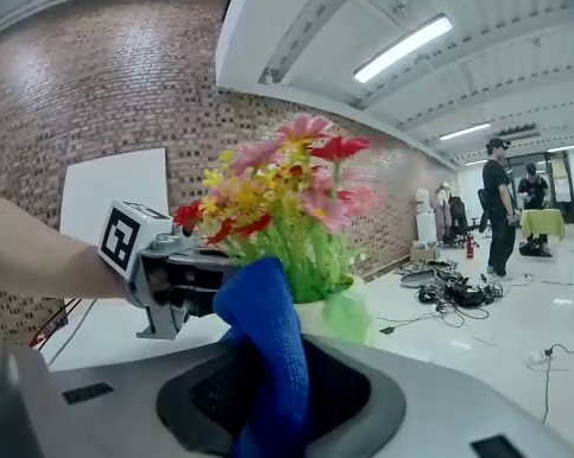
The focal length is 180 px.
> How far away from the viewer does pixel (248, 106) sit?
5.7 ft
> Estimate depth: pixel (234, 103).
5.4 ft
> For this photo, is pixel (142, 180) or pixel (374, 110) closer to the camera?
pixel (142, 180)
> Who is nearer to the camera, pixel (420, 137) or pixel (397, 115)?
pixel (397, 115)
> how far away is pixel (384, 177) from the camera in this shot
9.0 ft
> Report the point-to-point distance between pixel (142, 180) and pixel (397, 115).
14.0 ft
